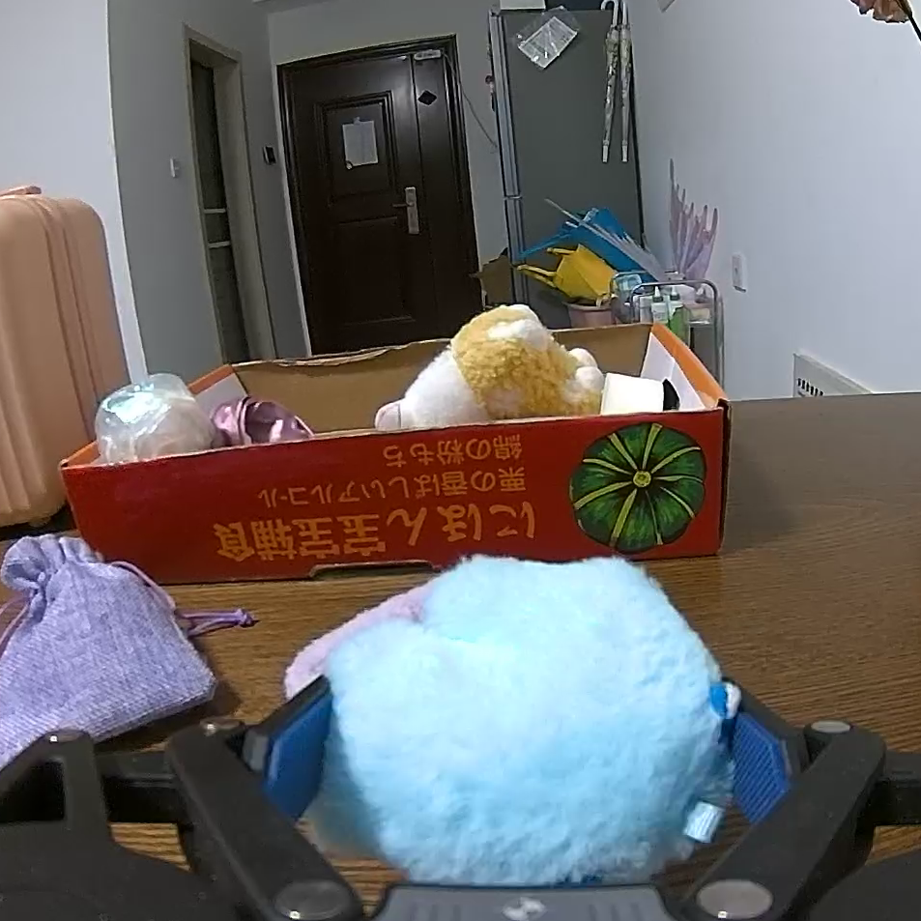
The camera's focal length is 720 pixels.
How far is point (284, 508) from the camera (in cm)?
31.6
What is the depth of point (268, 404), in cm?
39.5
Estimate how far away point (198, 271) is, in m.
2.98
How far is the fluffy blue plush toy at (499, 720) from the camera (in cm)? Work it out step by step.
Actual size ≈ 6.6 cm
Edges: (332, 717), (722, 726)
Size in the image = sqrt((722 - 332)^2 + (726 - 717)^2) = 390 px
Distance = focal length * actual size / size in the image = 720 * 6.6 / 390 = 12.2 cm
